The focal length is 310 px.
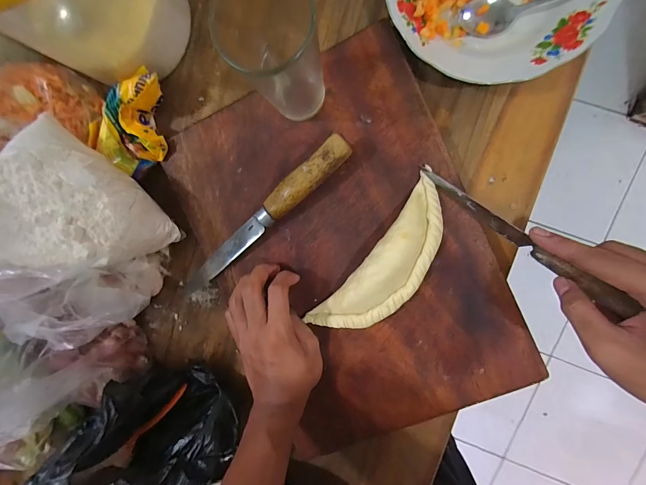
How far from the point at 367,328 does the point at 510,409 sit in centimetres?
106.8

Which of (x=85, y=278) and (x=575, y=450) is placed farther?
(x=575, y=450)

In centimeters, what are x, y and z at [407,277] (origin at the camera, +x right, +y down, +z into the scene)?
(8.5, 3.5, 31.1)

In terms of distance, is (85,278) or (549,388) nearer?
(85,278)

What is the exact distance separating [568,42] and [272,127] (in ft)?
0.935

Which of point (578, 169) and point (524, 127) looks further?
point (578, 169)

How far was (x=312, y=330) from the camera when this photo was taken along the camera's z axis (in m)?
0.340

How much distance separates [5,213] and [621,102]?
1406 mm

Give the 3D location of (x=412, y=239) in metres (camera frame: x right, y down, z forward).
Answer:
(0.086, -0.003, 0.300)

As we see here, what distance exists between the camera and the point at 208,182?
13.41 inches

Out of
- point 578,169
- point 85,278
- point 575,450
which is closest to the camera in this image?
point 85,278

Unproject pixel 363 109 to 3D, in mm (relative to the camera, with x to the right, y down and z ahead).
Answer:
(41, -136, 316)

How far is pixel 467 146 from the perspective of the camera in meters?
0.325

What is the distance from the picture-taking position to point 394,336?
33.0 centimetres

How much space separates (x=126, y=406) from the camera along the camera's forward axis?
0.315 metres

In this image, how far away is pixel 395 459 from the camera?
1.177 feet

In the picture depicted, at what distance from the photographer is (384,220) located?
1.055ft

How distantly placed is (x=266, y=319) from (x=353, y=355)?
4.28 inches

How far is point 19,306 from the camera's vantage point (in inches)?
10.49

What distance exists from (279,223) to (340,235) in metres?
0.068

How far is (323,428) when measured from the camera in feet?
1.154

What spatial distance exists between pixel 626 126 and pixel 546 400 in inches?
35.68

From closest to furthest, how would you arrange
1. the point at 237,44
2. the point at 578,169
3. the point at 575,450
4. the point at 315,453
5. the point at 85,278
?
the point at 85,278
the point at 237,44
the point at 315,453
the point at 578,169
the point at 575,450
